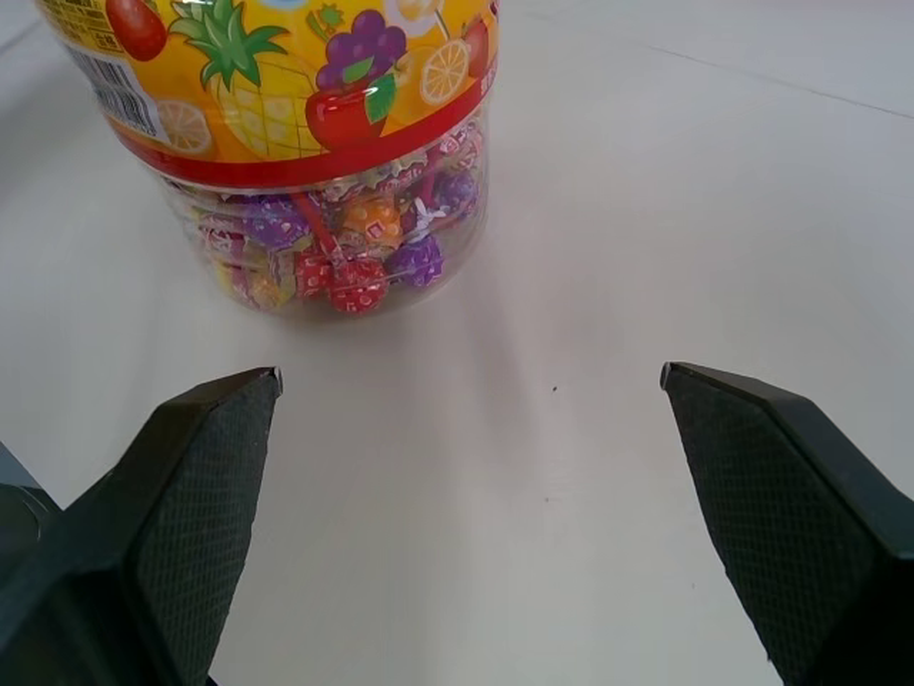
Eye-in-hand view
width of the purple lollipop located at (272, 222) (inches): 0.8
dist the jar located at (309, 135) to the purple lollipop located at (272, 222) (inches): 1.5
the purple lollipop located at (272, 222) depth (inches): 7.0
